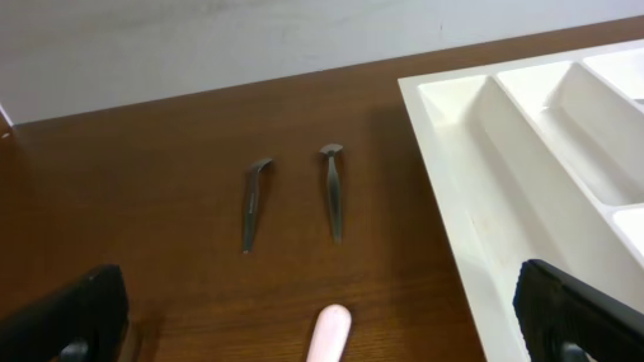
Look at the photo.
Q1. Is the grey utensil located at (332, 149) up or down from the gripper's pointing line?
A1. down

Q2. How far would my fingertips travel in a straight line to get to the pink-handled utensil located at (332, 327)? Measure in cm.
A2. about 18.2cm

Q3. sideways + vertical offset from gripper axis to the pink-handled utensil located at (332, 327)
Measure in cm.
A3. right: 0.5cm, down: 14.7cm

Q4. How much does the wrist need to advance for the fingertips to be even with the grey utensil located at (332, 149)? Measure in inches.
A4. about 12.3in

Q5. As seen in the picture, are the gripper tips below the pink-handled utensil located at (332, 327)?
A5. no

